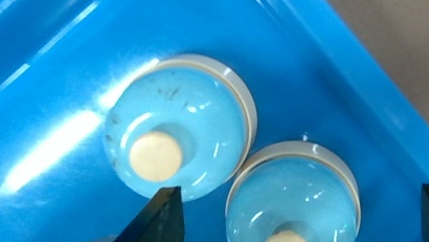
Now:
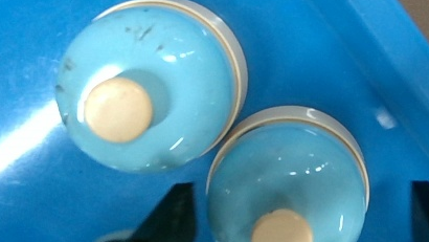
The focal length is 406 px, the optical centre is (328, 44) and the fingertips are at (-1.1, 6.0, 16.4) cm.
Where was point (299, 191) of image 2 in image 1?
[300, 215]
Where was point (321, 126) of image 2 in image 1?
[318, 159]
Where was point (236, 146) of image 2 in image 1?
[249, 177]
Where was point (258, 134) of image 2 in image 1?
[267, 167]
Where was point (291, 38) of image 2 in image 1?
[290, 82]
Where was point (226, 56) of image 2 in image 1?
[236, 101]
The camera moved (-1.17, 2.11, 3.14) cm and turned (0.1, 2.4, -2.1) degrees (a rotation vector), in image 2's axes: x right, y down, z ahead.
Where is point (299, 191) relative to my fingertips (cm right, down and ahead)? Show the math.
In image 1: (300, 215)
Lens distortion: small
Without the rotation = (300, 215) rotated by (-0.1, -2.4, 2.1) degrees = (277, 215)
Parallax in y = 215 - 191 = 24 px
Pixels from centre = 215 - 44 = 171 px
Depth = (focal length × move down - pixels from centre × move ahead) / parallax = (406 × 2.11 - 171 × 3.14) / 24 = (856.66 - 536.94) / 24 = 319.72 / 24 = 13.3 cm
Right of the camera = (x - centre x) × depth / focal length = (299 - 328) × 13.3 / 406 = -1.0 cm
Down from the camera = (y - centre y) × depth / focal length = (191 - 44) × 13.3 / 406 = 4.8 cm
From the fingertips = (right, down, depth) - fingertips = (-1.0, 4.8, 13.3) - (-1.1, 6.0, 16.4) = (0.1, -1.2, -3.1) cm
Between the fingers? maybe
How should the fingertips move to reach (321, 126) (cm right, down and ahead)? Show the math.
In image 1: (318, 159)
Lens distortion: small
Without the rotation = (318, 159) rotated by (-0.1, -2.4, 2.1) degrees = (297, 159)
Parallax in y = 159 - 126 = 33 px
Pixels from centre = 159 - 44 = 115 px
Depth = (focal length × move down - pixels from centre × move ahead) / parallax = (406 × 2.11 - 115 × 3.14) / 33 = (856.66 - 361.1) / 33 = 495.56 / 33 = 15.0 cm
Right of the camera = (x - centre x) × depth / focal length = (321 - 328) × 15.0 / 406 = -0.3 cm
Down from the camera = (y - centre y) × depth / focal length = (126 - 44) × 15.0 / 406 = 3.0 cm
From the fingertips = (right, down, depth) - fingertips = (-0.3, 3.0, 15.0) - (-1.1, 6.0, 16.4) = (0.8, -3.0, -1.4) cm
Between the fingers? no
